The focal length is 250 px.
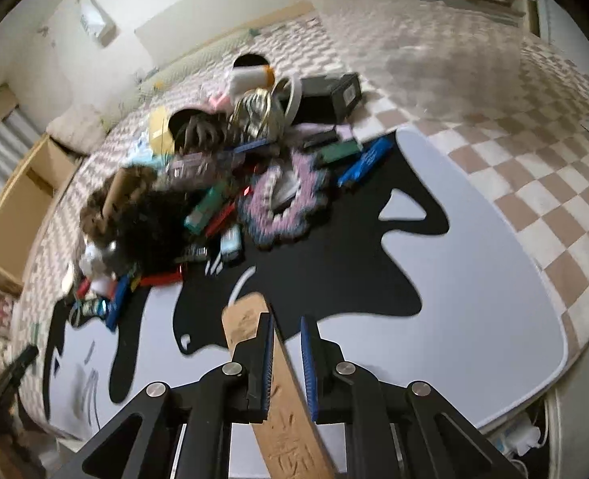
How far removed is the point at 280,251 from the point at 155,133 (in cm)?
29.3

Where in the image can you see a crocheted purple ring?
(285, 198)

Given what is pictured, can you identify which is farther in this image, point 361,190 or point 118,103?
point 118,103

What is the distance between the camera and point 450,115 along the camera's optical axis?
245mm

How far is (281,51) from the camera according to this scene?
1.974 ft

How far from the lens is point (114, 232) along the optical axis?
0.261 metres

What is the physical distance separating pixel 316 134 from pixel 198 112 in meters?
0.157

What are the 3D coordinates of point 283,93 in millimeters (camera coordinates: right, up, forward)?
(-14, 201, 298)

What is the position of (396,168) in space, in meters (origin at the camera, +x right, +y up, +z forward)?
(0.102, 0.072, 0.228)

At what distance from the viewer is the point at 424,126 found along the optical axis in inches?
9.82

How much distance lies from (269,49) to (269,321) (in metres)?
0.893

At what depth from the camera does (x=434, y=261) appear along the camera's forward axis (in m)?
0.162

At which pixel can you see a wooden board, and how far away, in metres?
(293,435), 0.126 metres

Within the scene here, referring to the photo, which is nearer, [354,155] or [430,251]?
[430,251]

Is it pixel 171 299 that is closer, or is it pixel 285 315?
pixel 285 315

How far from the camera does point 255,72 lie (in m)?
0.322

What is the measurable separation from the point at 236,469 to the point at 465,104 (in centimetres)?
47.6

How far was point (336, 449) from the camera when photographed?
0.117 m

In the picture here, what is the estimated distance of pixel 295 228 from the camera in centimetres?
22.5
